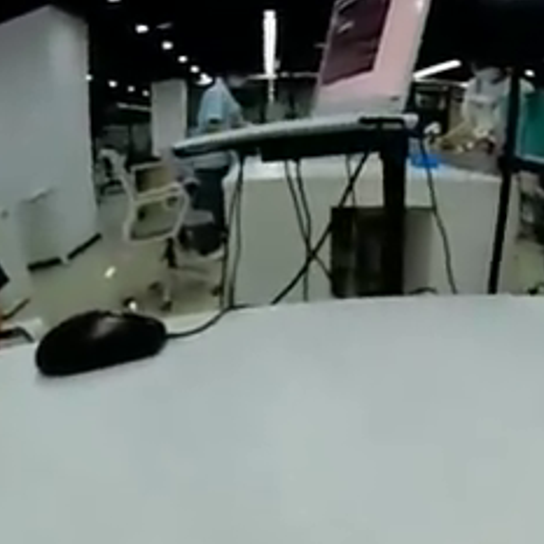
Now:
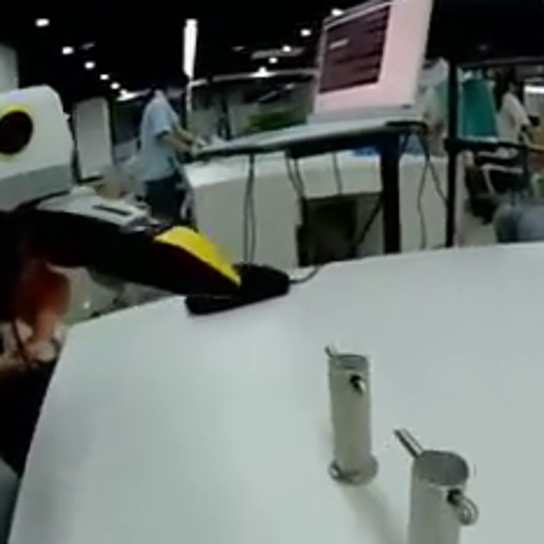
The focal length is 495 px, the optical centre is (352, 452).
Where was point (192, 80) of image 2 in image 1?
[273, 72]
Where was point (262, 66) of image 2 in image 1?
hidden
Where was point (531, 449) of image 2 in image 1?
out of view
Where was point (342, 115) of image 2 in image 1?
[336, 109]
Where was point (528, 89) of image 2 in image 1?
out of view
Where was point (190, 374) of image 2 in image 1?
out of view
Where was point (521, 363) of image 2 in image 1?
out of view
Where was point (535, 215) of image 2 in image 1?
out of view
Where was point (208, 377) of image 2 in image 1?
out of view
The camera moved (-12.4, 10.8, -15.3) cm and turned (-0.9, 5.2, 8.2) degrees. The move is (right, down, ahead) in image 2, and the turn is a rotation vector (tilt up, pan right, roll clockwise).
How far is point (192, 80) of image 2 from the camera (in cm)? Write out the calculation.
Match in image 1: (273, 72)
Lens distortion: too large to triangulate
Depth by eye ≈ 421.5 cm
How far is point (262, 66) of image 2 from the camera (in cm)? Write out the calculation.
Match in image 1: hidden, so can't triangulate
Depth by eye ≈ 428.5 cm
